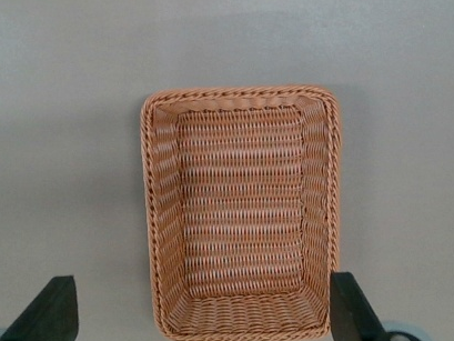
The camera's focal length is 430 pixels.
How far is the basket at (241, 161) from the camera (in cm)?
56.3
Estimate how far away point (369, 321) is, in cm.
11.5
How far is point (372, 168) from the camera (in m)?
0.59
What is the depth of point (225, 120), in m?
0.58
